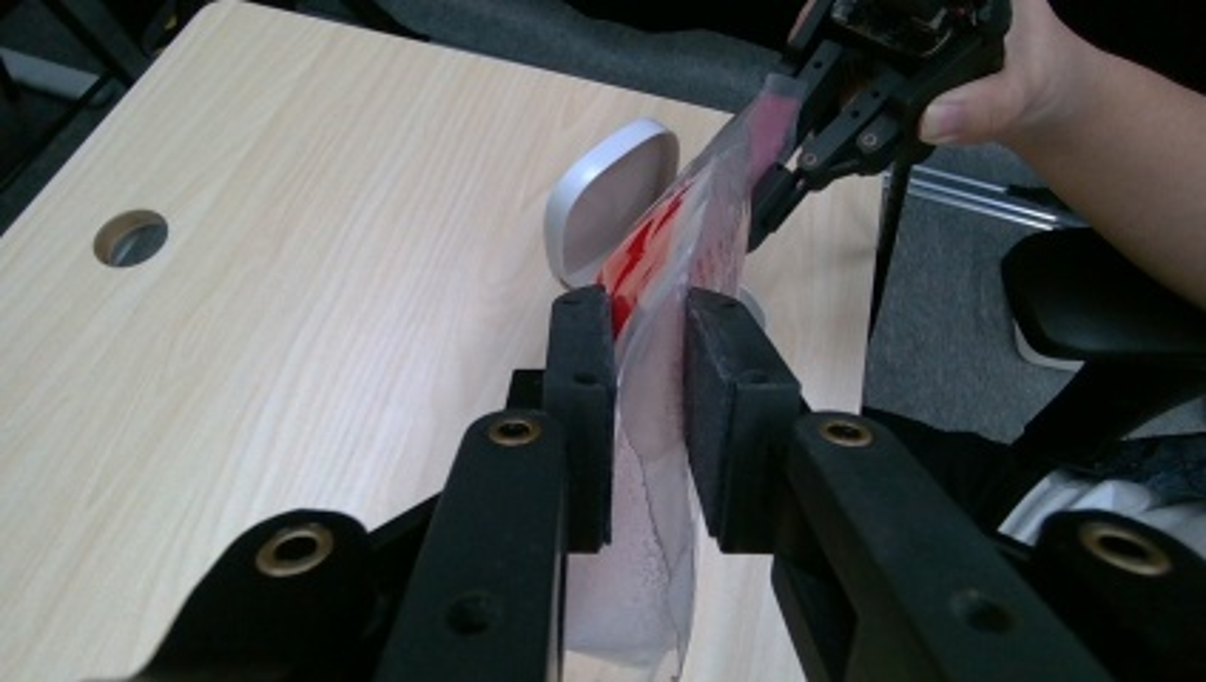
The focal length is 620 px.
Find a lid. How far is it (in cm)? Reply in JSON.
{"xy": [612, 183], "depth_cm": 26.1}
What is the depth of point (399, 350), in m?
0.40
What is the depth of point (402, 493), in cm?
36.2
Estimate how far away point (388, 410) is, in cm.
38.4
